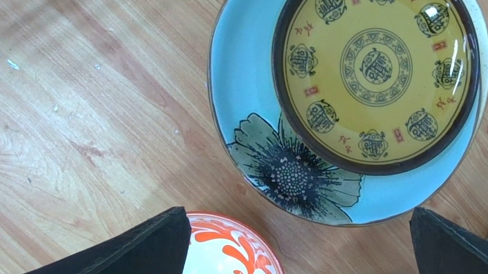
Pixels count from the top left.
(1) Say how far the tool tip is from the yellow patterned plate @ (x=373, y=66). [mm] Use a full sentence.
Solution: Measured at the fingertips, my distance to the yellow patterned plate @ (x=373, y=66) is 166 millimetres.
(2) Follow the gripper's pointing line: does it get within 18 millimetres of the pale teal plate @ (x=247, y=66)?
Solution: Nope
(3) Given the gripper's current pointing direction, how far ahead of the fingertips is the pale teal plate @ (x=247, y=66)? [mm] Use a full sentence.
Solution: The forward offset of the pale teal plate @ (x=247, y=66) from the gripper's fingertips along the tool axis is 134 millimetres.
